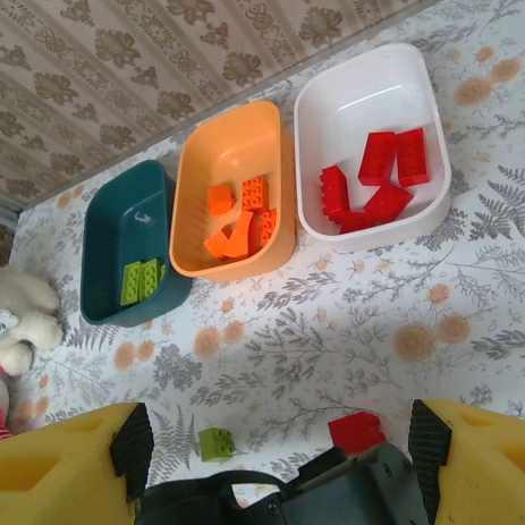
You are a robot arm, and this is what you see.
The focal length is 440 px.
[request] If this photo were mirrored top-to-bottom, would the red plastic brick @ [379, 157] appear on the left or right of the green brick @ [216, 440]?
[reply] right
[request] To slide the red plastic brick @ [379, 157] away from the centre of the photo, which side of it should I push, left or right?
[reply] left
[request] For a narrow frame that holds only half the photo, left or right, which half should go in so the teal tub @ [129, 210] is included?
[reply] left
